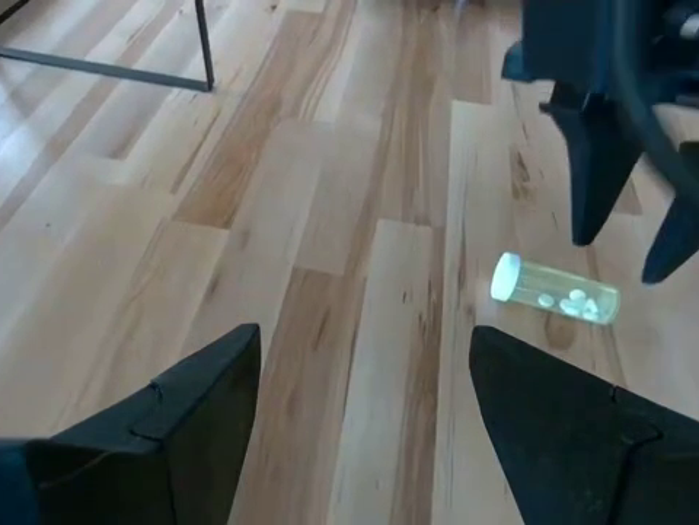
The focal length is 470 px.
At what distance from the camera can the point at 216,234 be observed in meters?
0.283

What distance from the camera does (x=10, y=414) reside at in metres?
0.209

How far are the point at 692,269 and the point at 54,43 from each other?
1.692 feet

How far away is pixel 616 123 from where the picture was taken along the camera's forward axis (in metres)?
0.205

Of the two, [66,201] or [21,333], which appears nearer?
[21,333]

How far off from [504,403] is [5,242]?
0.962 feet

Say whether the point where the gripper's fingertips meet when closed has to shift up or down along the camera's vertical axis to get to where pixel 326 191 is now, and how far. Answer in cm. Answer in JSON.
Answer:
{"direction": "up", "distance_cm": 6.6}

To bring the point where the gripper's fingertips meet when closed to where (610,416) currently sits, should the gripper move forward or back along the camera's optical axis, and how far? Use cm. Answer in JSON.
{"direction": "back", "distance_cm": 4.3}

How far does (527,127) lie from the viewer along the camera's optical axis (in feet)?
1.216

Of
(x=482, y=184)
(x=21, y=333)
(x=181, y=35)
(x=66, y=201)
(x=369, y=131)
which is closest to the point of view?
(x=21, y=333)

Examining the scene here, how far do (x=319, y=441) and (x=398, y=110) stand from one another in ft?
0.856

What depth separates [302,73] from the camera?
39.5cm

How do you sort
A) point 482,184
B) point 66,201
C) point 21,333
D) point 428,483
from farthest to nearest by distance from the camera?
1. point 482,184
2. point 66,201
3. point 21,333
4. point 428,483

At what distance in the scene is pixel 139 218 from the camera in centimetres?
28.6

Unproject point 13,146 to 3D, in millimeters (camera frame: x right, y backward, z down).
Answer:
(-233, -316, -80)

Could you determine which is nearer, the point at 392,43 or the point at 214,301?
the point at 214,301

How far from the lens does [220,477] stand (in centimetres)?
7.6

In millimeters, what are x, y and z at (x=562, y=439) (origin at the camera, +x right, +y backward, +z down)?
(33, -74, 28)

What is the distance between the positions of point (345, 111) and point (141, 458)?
1.136ft

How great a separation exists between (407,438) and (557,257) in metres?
0.151

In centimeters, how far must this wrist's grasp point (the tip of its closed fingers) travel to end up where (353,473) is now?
12.1

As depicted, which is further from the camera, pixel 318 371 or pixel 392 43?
pixel 392 43

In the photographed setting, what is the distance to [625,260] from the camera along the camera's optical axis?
0.967 ft

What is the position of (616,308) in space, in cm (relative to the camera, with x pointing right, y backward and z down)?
(14.2, -25.4, 2.4)

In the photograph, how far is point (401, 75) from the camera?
40.3 cm

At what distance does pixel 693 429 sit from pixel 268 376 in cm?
19.1

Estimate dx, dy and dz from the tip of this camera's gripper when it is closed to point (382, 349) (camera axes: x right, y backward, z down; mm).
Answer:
(11, -136, 25)
